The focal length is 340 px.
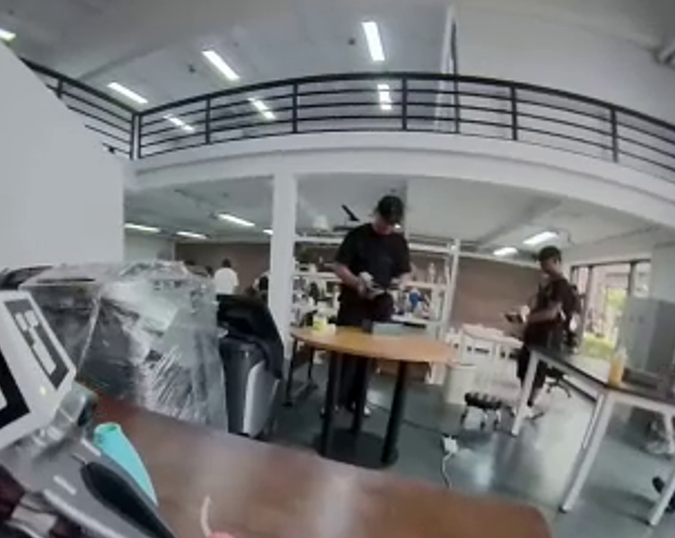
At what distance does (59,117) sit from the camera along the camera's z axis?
6.425 ft

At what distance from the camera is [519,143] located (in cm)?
360.2

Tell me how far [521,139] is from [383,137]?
1594mm

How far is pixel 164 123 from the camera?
4683mm

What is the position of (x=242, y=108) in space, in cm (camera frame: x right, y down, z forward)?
(-114.2, -218.3, 446.3)

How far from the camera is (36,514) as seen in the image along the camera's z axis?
0.085 m

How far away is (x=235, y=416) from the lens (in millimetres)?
1611

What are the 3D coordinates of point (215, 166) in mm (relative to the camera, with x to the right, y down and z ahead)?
(-1448, -1349, 4194)

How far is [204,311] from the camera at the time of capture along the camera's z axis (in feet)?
4.004

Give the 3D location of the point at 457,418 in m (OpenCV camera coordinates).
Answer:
(1.103, 1.234, 2.796)

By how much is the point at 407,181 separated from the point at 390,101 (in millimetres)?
1003

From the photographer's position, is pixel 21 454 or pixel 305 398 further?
pixel 305 398

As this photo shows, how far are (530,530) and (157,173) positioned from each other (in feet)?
16.682

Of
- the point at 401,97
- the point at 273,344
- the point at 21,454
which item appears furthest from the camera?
the point at 401,97

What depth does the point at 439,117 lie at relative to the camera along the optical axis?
13.227 ft

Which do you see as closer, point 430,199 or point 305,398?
point 305,398

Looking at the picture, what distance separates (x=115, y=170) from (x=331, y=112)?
8.826 feet

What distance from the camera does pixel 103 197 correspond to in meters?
2.419

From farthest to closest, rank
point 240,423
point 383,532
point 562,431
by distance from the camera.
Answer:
point 562,431 > point 240,423 > point 383,532

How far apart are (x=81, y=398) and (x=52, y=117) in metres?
2.755

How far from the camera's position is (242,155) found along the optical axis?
4102 mm

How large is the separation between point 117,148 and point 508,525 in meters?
5.769
